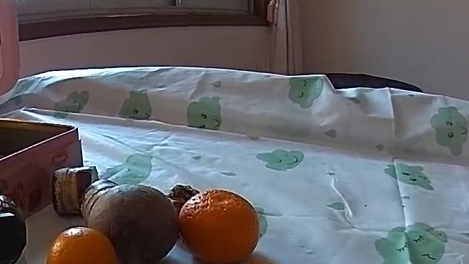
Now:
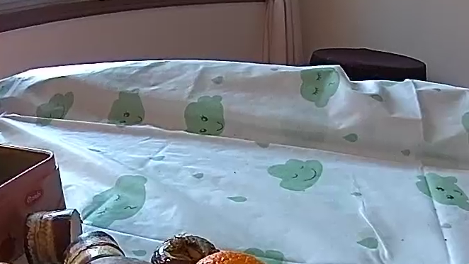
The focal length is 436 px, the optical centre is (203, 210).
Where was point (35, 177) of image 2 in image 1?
[61, 143]
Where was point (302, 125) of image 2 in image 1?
[288, 123]
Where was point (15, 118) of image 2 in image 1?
[35, 111]
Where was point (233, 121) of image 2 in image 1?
[228, 118]
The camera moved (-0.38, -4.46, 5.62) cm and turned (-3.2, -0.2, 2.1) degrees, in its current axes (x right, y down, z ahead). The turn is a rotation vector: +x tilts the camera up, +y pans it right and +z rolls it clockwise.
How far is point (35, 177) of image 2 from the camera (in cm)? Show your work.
Match in image 1: (61, 143)
Lens distortion: too large to triangulate
Depth ≈ 26.0 cm
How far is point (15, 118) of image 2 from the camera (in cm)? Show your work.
Match in image 1: (35, 111)
Lens distortion: too large to triangulate
Depth ≈ 48.8 cm
